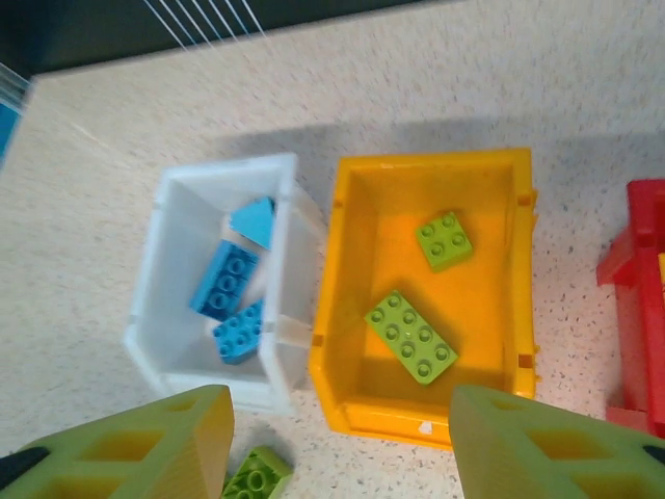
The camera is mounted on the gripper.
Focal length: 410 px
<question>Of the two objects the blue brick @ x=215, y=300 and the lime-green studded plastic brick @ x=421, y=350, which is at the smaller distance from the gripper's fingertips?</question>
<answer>the lime-green studded plastic brick</answer>
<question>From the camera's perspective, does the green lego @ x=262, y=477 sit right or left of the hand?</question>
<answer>left</answer>
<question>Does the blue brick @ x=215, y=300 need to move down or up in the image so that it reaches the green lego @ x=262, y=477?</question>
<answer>down</answer>
